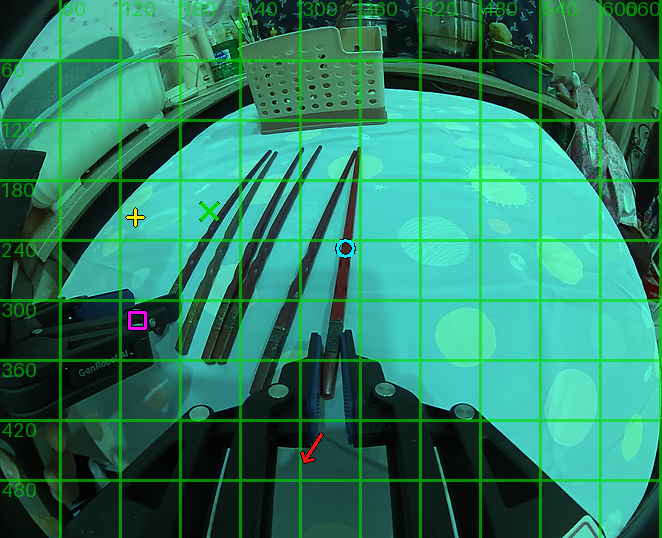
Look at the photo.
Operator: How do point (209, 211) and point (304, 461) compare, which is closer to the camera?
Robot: Point (304, 461)
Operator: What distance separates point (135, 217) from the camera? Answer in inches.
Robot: Approximately 10.0 inches
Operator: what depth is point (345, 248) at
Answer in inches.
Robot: Approximately 6.4 inches
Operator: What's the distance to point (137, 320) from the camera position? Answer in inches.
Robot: Approximately 4.1 inches
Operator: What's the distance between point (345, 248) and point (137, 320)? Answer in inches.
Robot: Approximately 5.2 inches
